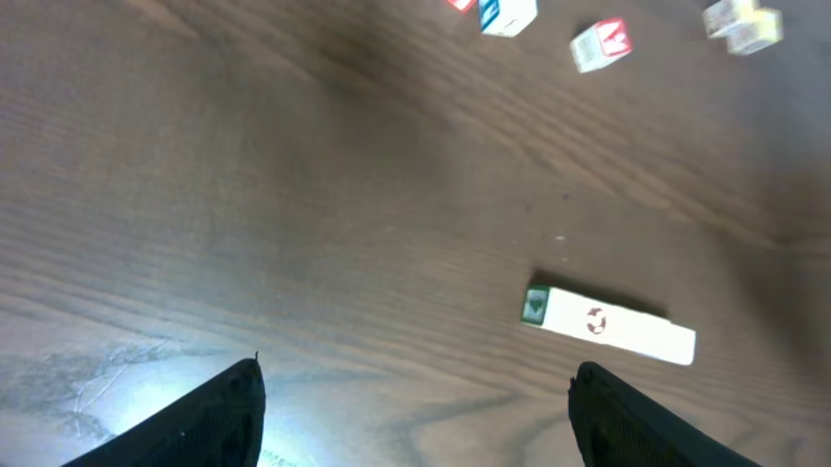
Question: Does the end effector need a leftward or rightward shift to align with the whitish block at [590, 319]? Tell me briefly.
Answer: Right for the whitish block at [590, 319].

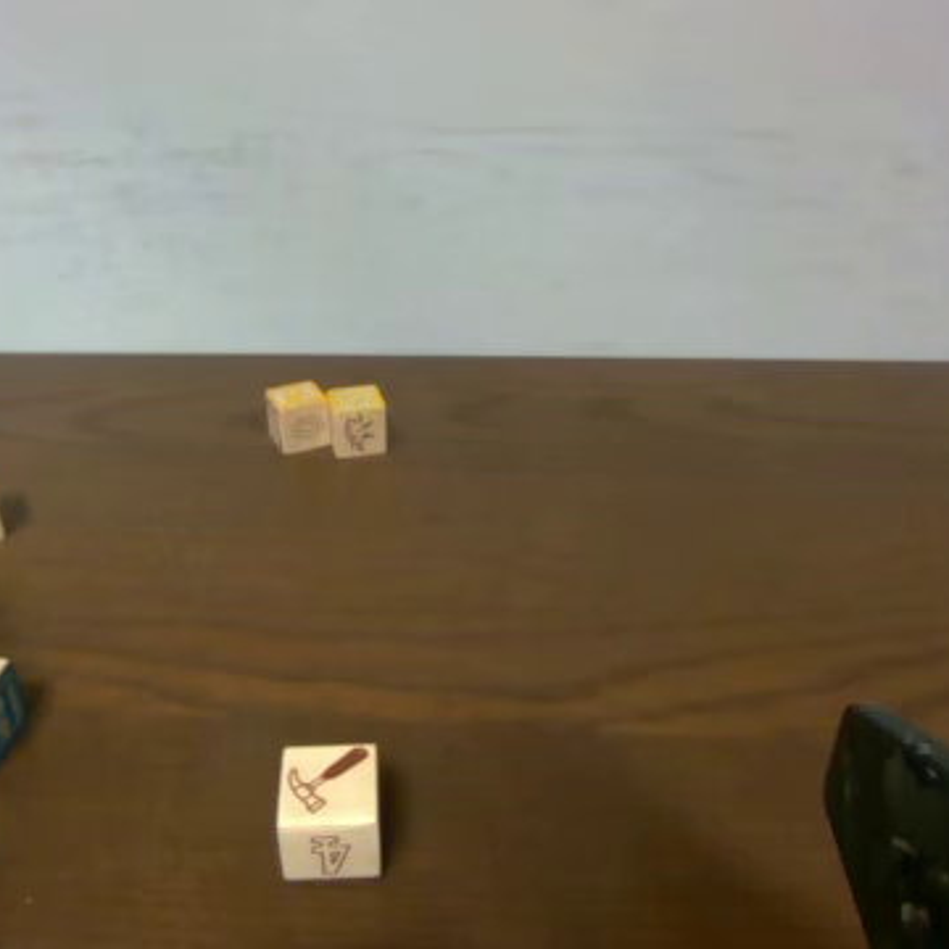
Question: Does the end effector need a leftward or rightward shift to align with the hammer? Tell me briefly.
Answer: Left for the hammer.

